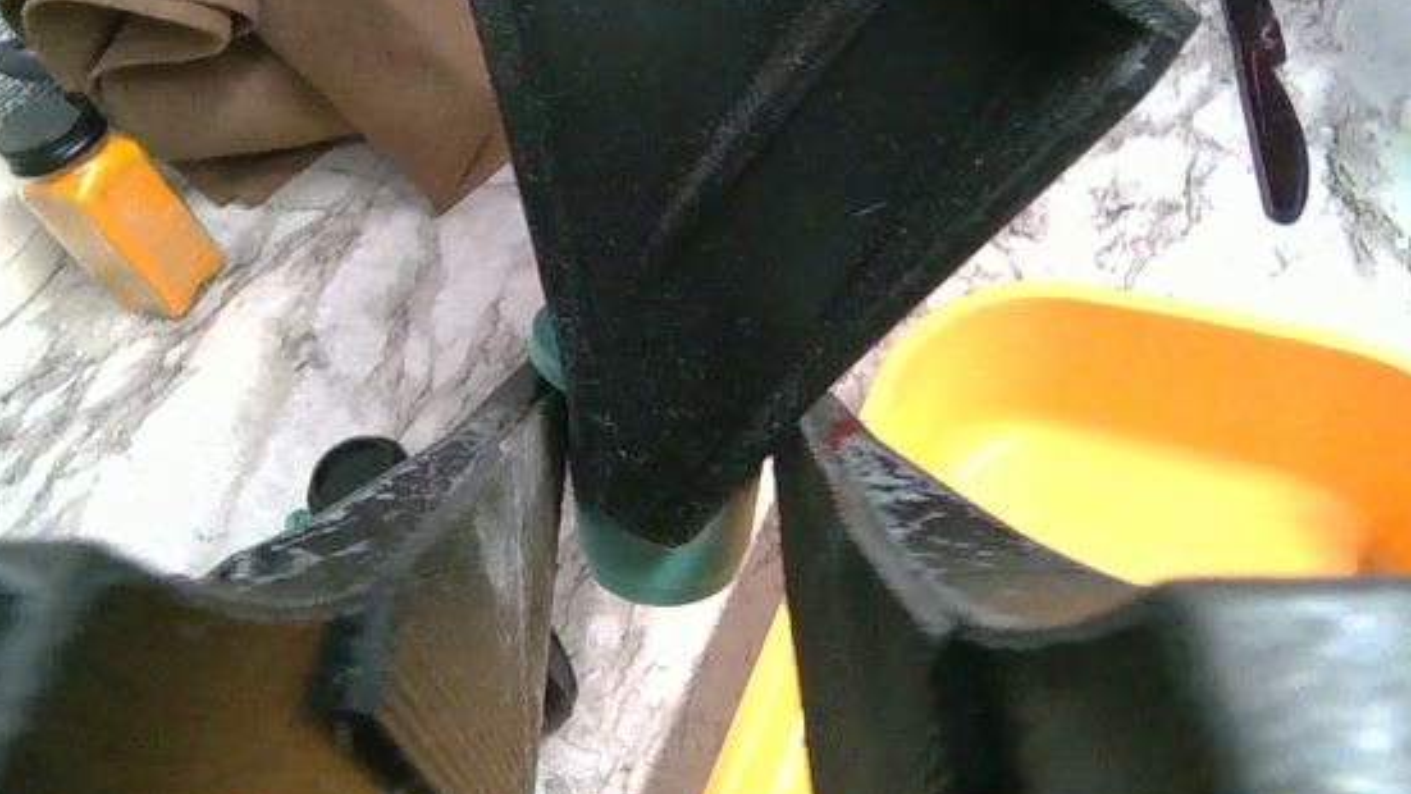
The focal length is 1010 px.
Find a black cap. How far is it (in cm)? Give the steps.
Location: (52, 129)
Edges: (9, 163), (89, 103)
Apparent size = sqrt((89 - 9)^2 + (163 - 103)^2) = 100 px
True size: about 3.9 cm
Distance = focal length * true size / apparent size = 1010 * 3.9 / 100 = 39.4 cm
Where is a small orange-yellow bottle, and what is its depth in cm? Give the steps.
Location: (93, 185)
Edges: (24, 106), (191, 303)
Apparent size = sqrt((191 - 24)^2 + (303 - 106)^2) = 258 px
True size: about 11.1 cm
Distance = focal length * true size / apparent size = 1010 * 11.1 / 258 = 43.5 cm
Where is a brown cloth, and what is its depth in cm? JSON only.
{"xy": [257, 11], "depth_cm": 43.8}
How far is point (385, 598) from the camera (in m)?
0.066
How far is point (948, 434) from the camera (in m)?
0.329
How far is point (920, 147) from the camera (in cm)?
9.9
